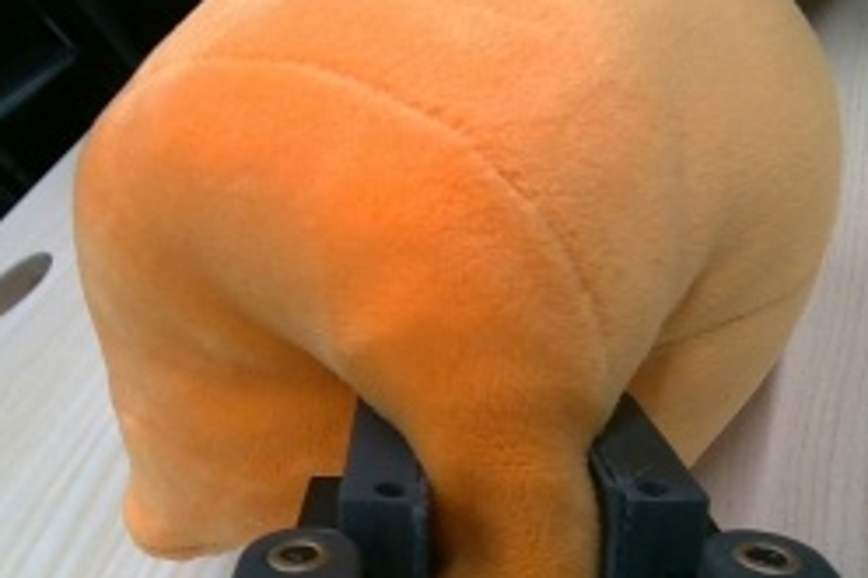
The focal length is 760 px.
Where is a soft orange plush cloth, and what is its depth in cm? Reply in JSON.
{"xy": [456, 197], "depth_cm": 7.4}
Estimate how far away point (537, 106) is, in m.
0.09
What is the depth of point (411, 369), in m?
0.08
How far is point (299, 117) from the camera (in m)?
0.07
